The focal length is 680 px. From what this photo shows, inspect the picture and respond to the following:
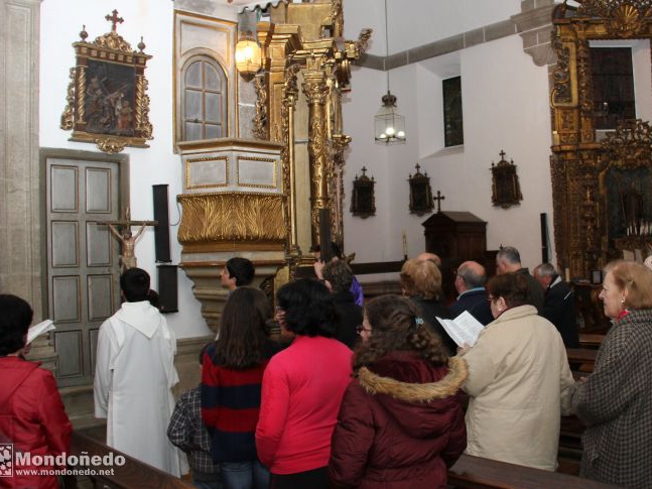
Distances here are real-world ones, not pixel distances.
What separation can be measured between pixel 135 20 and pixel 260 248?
2986mm

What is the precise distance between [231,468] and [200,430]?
262 millimetres

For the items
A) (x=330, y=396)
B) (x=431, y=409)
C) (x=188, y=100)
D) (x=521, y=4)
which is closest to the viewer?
(x=431, y=409)

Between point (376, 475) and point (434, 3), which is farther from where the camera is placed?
point (434, 3)

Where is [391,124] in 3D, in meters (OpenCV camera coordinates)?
(1.31, -2.39, 13.64)

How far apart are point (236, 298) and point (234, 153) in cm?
438

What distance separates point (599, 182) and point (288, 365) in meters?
12.3

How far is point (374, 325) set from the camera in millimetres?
2463

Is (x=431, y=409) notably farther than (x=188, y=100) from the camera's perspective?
No

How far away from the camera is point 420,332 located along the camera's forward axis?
2452mm

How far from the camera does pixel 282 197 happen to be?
7.51 metres

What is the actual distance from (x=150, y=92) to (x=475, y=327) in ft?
17.9

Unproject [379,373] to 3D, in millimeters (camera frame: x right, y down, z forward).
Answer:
(183, 443, 2346)

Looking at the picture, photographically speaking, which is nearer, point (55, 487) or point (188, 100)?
point (55, 487)

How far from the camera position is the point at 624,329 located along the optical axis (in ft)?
9.84

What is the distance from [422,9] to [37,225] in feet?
39.7

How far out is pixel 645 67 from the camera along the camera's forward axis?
46.2ft

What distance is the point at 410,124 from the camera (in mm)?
16473

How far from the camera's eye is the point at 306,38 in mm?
9695

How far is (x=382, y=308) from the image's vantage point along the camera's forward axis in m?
2.46

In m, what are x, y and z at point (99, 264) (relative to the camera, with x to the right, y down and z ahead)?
(-2.47, 0.22, 7.44)

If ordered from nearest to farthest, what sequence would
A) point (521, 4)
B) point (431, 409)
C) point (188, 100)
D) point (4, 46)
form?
point (431, 409) → point (4, 46) → point (188, 100) → point (521, 4)

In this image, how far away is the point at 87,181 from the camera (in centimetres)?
737
